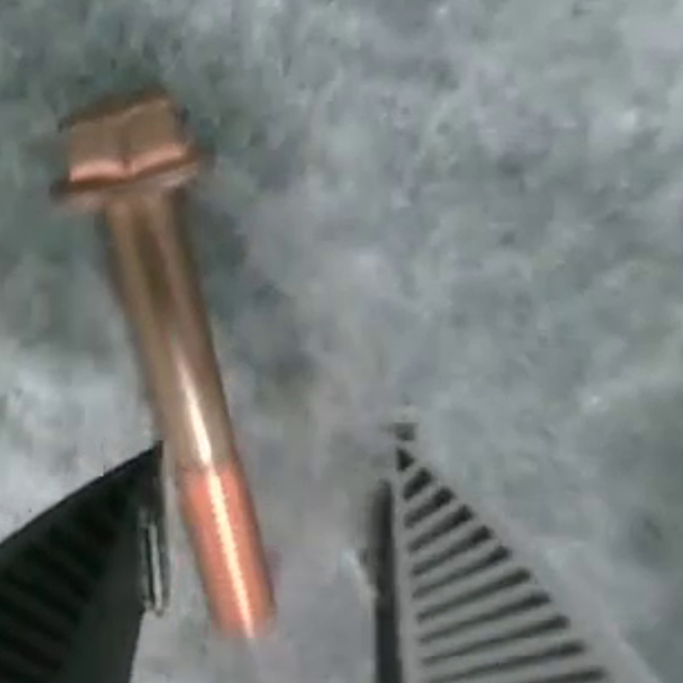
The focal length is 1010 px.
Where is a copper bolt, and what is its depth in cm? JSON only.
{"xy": [133, 158], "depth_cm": 12.3}
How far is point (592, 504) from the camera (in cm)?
14.6
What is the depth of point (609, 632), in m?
0.095
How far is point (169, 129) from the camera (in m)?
0.123
